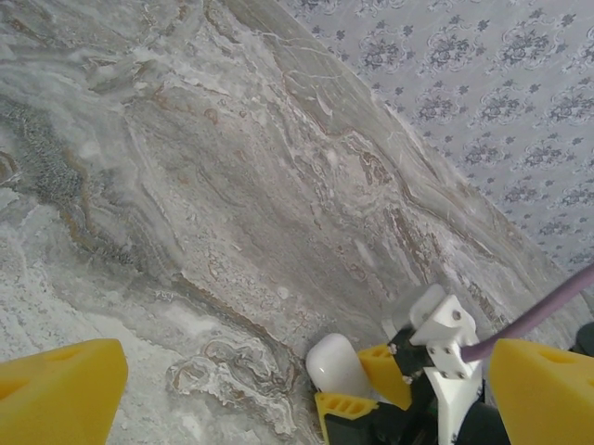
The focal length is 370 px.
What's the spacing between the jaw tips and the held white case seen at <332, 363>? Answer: The held white case seen at <332, 363> is 0.203 meters away.
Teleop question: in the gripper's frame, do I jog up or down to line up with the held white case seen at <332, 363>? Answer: For pointing at the held white case seen at <332, 363>, the required vertical shift in the gripper's own frame is down.
